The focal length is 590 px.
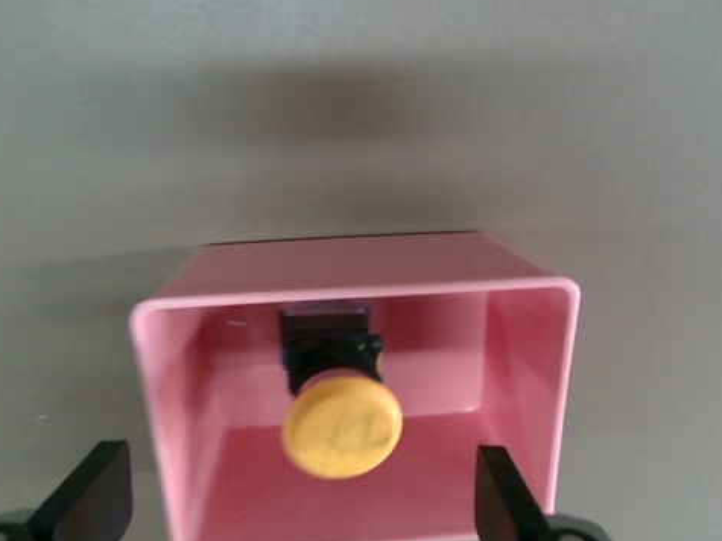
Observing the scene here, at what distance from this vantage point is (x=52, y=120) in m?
0.223

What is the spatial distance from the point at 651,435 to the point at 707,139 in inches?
6.04

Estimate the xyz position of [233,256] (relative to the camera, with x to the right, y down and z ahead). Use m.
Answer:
(-0.051, -0.006, 0.234)

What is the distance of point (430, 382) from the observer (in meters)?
0.284

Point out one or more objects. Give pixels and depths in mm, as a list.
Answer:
- yellow button (341, 426): 191 mm
- pink bin (359, 266): 216 mm

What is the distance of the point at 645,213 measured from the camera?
263mm

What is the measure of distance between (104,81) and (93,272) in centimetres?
8.0

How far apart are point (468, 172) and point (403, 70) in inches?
2.00

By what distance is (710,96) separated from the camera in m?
0.246

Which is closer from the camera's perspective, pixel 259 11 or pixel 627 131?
pixel 259 11

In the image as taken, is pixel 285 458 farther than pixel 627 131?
Yes

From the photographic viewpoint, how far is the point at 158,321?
0.197m

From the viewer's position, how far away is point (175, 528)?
21.6 cm

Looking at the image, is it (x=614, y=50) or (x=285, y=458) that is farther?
(x=285, y=458)

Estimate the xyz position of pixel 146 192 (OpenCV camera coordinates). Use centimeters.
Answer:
(-8.8, -3.2, 23.7)

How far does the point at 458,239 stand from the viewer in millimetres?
250

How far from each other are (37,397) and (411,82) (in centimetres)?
21.7

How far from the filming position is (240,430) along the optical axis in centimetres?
28.1
